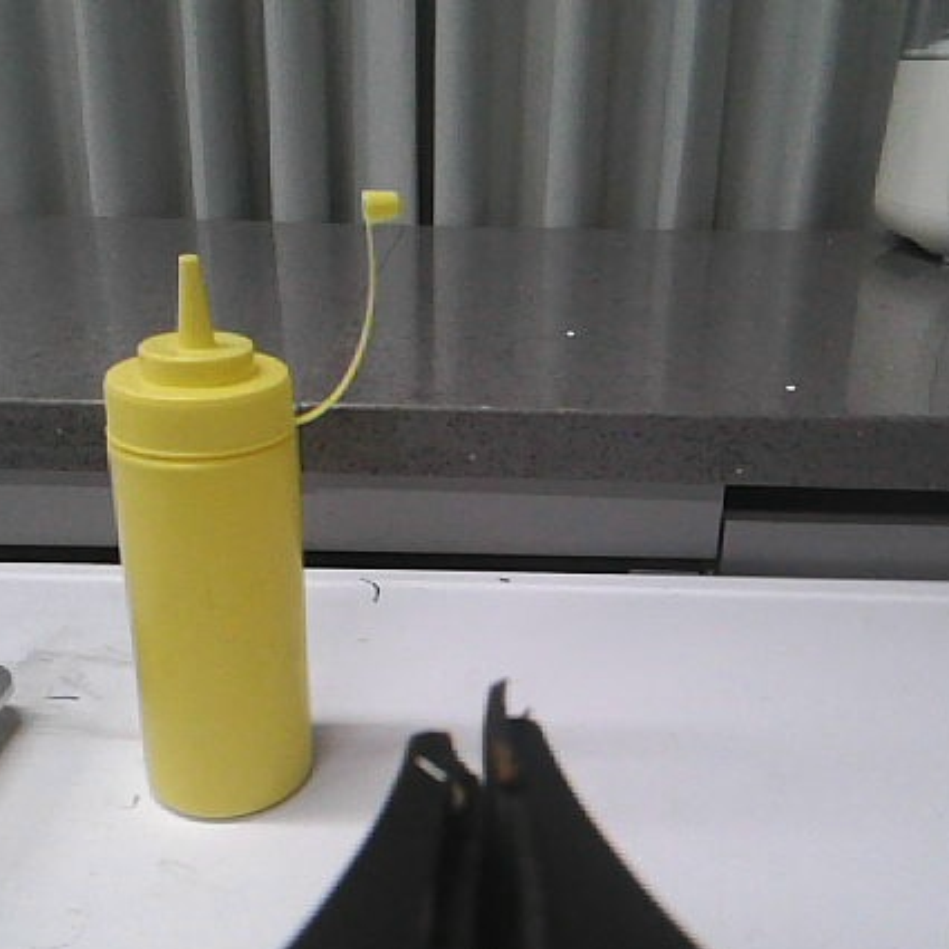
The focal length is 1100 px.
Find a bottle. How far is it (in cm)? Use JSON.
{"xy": [204, 458], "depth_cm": 35.3}
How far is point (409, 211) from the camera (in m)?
1.15
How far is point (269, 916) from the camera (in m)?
0.36
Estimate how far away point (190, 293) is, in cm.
35.6
